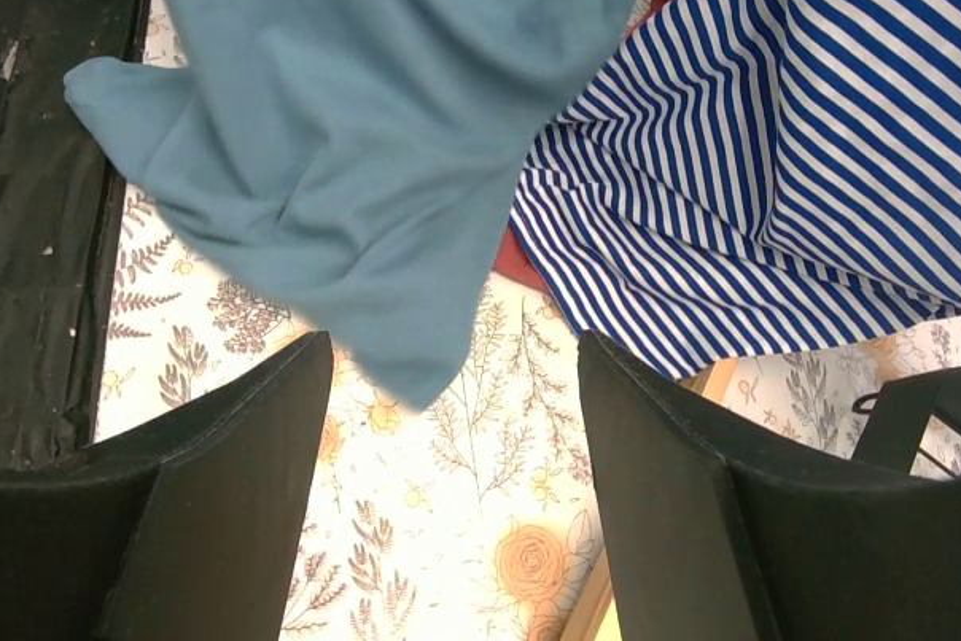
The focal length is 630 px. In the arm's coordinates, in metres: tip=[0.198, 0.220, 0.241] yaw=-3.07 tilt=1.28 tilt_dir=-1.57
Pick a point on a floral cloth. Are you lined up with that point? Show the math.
Floral cloth: pixel (452, 514)
Going straight down, the gripper lands at: (362, 452)
Gap right in the image ≈ 0.053 m
Gap up in the image ≈ -0.032 m
Image right, in the arm's axes = (cos(yaw), sin(yaw)) = (cos(-3.07), sin(-3.07)) = (-0.997, -0.072)
Image up, in the arm's axes = (-sin(yaw), cos(yaw)) = (0.072, -0.997)
Move = gap right × image right + gap up × image up = 0.053 × (-0.997, -0.072) + (-0.032) × (0.072, -0.997) = (-0.055, 0.028) m
New position = tip + move = (0.198, 0.220) + (-0.055, 0.028) = (0.143, 0.248) m
Distance to move = √((-0.055)² + 0.028²) = 0.062 m
Lined up (within 0.02 m)? 0.062 ≥ 0.02, so no
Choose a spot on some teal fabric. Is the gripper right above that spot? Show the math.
Teal fabric: pixel (368, 132)
Going straight down, the gripper lands at: (362, 452)
Gap right in the image ≈ -0.014 m
Gap up in the image ≈ 0.163 m
Image right, in the arm's axes = (cos(yaw), sin(yaw)) = (cos(-3.07), sin(-3.07)) = (-0.997, -0.072)
Image up, in the arm's axes = (-sin(yaw), cos(yaw)) = (0.072, -0.997)
Move = gap right × image right + gap up × image up = -0.014 × (-0.997, -0.072) + 0.163 × (0.072, -0.997) = (0.026, -0.162) m
New position = tip + move = (0.198, 0.220) + (0.026, -0.162) = (0.224, 0.058) m
Distance to move = √(0.026² + (-0.162)²) = 0.164 m
Lined up (within 0.02 m)? 0.164 ≥ 0.02, so no
